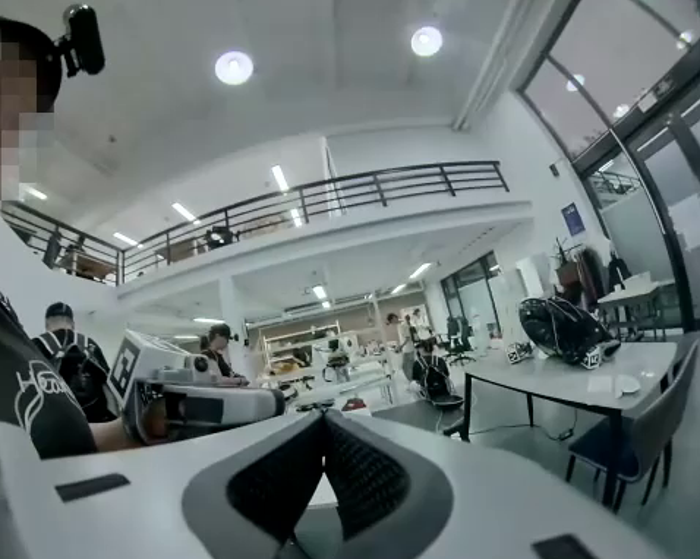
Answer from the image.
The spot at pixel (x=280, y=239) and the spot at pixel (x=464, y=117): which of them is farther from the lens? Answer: spot at pixel (x=464, y=117)
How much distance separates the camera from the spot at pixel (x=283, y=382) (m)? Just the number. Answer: 2.99
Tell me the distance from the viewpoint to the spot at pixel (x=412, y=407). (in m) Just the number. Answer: 2.62
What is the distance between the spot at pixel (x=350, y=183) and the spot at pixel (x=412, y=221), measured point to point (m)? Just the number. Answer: 1.25
